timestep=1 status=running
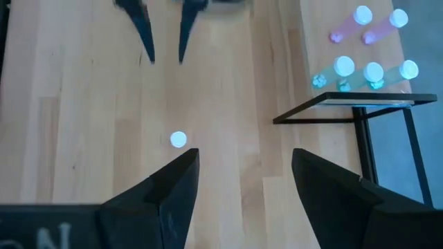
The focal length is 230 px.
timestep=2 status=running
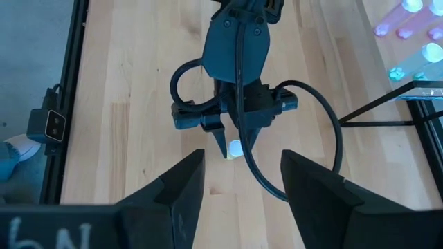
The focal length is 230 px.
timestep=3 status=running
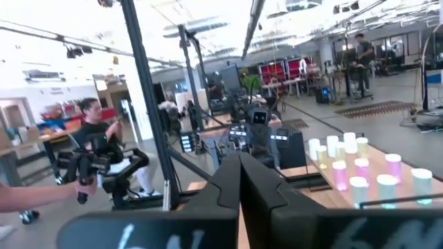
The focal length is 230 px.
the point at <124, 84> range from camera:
431.6 centimeters
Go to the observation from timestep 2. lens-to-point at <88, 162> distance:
37.9 centimeters
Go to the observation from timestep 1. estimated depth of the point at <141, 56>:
45.3 centimeters
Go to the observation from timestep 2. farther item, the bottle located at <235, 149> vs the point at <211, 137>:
the point at <211, 137>
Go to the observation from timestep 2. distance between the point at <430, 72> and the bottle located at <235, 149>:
32.1 centimeters
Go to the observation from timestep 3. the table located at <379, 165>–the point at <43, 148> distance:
361.9 centimeters
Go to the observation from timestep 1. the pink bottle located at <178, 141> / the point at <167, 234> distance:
31.5 centimeters
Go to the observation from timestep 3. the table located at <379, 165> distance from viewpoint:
58.3 centimeters
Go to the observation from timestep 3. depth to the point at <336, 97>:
489.8 centimeters
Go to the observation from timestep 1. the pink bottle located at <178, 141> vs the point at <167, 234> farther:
the pink bottle located at <178, 141>
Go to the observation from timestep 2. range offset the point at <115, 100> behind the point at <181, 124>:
12.7 centimeters
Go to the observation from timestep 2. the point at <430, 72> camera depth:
33.8 centimeters
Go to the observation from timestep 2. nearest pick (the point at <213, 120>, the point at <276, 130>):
the point at <213, 120>
